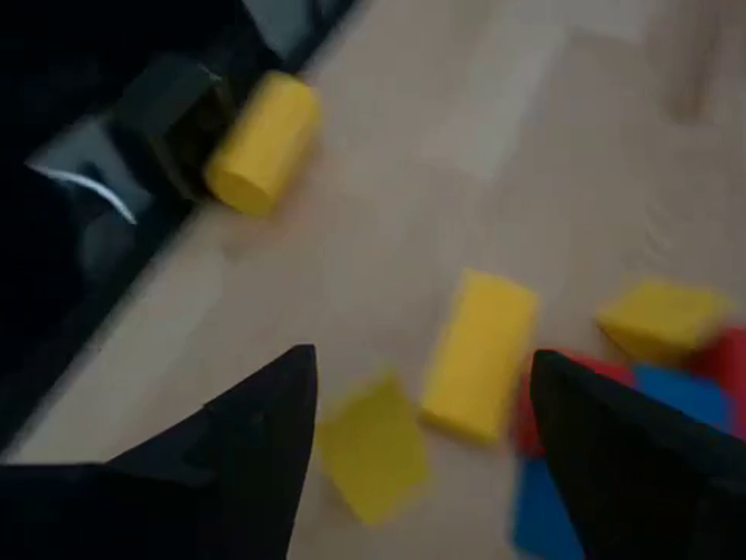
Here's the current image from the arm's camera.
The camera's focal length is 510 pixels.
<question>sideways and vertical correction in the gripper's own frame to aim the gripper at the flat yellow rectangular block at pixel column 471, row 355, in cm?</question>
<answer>Right 2.5cm; down 3.4cm.</answer>
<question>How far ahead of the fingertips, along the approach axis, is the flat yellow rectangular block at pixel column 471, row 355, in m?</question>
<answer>About 0.067m.</answer>
